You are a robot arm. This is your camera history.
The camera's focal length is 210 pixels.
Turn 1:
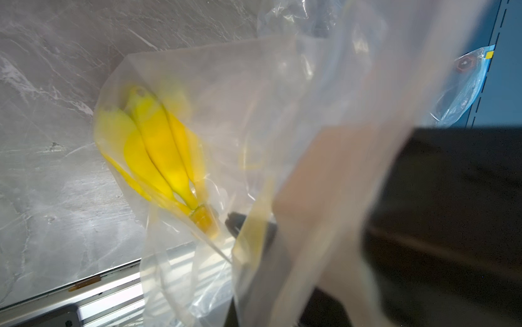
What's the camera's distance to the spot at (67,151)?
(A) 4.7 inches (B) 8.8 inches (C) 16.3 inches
(B) 8.8 inches
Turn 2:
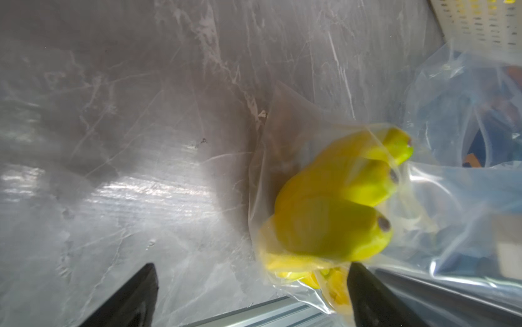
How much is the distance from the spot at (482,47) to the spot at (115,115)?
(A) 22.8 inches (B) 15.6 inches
(B) 15.6 inches
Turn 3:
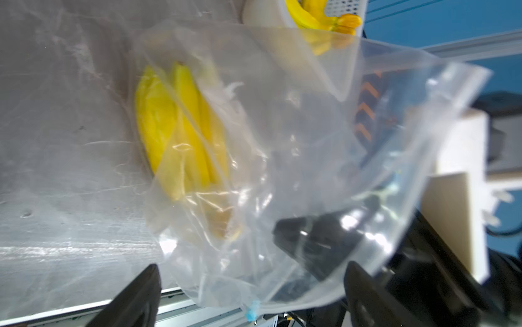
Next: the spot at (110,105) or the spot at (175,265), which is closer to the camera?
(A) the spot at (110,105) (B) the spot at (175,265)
(A) the spot at (110,105)
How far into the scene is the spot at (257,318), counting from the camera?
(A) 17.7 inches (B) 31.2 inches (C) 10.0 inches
(A) 17.7 inches
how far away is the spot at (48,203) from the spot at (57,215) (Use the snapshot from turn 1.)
0.6 inches.
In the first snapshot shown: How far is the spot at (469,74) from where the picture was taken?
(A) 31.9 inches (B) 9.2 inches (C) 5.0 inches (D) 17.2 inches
(D) 17.2 inches
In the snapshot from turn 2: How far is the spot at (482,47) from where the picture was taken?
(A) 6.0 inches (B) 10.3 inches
(B) 10.3 inches
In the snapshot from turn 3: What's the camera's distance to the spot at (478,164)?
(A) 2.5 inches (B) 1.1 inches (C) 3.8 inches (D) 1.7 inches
(C) 3.8 inches
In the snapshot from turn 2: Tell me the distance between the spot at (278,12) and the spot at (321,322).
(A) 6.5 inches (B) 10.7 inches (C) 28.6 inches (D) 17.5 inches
(D) 17.5 inches
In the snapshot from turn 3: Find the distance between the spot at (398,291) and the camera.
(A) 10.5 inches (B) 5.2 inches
(B) 5.2 inches
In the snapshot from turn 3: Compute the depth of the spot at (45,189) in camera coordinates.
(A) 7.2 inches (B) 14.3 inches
(A) 7.2 inches
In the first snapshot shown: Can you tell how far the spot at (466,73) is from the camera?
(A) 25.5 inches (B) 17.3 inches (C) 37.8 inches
(B) 17.3 inches
